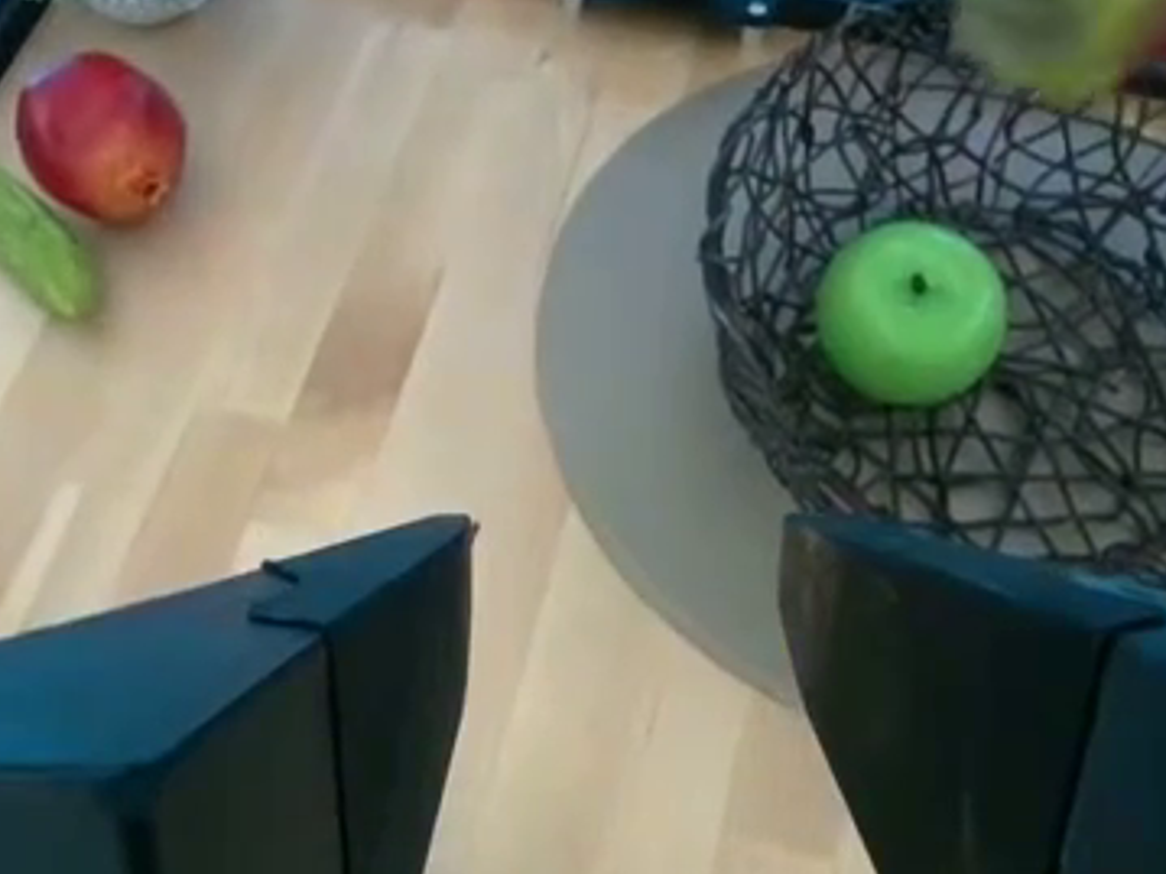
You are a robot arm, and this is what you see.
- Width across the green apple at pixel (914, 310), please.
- It's about 76 mm across.
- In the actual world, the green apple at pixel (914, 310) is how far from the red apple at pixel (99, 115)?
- Straight line: 386 mm.
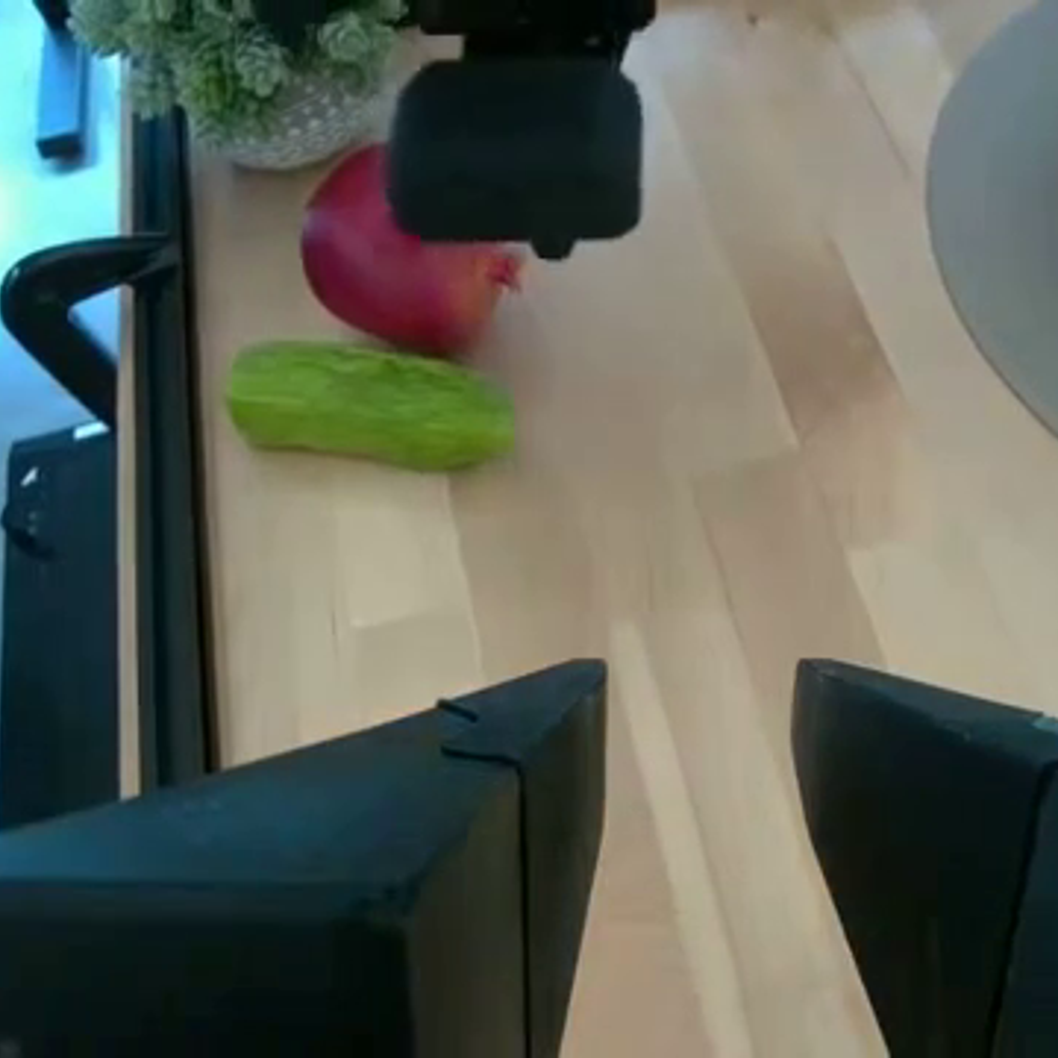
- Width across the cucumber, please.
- It's about 42 mm across.
